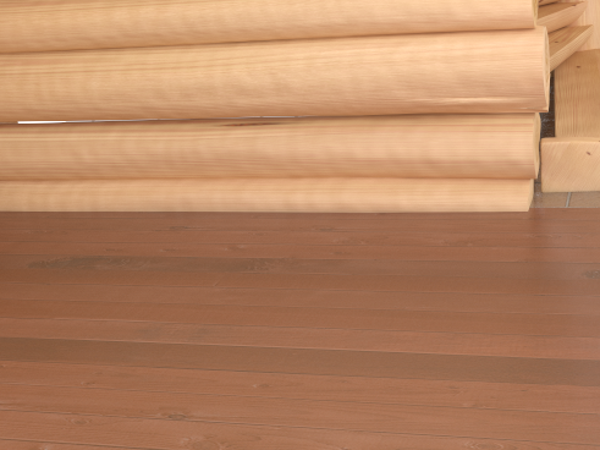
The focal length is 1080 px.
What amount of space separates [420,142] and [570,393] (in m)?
2.19

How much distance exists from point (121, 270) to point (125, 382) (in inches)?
48.2

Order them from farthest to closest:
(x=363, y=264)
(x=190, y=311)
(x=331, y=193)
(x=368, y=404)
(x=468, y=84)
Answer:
(x=331, y=193) → (x=468, y=84) → (x=363, y=264) → (x=190, y=311) → (x=368, y=404)

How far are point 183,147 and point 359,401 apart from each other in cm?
259

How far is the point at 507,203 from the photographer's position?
543 centimetres

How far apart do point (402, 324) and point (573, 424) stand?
39.7 inches

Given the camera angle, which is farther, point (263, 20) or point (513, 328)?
point (263, 20)

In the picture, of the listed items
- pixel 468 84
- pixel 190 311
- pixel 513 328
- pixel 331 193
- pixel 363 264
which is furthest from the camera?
pixel 331 193

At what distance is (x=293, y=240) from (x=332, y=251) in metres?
0.28

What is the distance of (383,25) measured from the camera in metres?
5.37

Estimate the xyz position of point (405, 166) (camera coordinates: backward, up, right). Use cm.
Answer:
(-557, 30, 54)

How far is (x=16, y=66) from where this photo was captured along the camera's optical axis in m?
6.04

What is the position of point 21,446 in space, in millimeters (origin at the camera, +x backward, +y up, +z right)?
(-3592, -736, -924)

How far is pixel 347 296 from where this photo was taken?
4568 millimetres

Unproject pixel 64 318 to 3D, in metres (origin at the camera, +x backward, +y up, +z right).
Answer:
(-4.64, -0.40, -1.00)

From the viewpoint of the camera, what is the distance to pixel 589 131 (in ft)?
19.7

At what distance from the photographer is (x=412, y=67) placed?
17.5 feet

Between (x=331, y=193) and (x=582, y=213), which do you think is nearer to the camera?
(x=582, y=213)

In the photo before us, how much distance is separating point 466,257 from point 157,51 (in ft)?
6.81

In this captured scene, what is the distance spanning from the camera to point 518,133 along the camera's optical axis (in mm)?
5357

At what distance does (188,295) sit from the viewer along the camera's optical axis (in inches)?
187

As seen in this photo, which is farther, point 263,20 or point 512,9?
point 263,20

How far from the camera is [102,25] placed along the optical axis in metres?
5.78
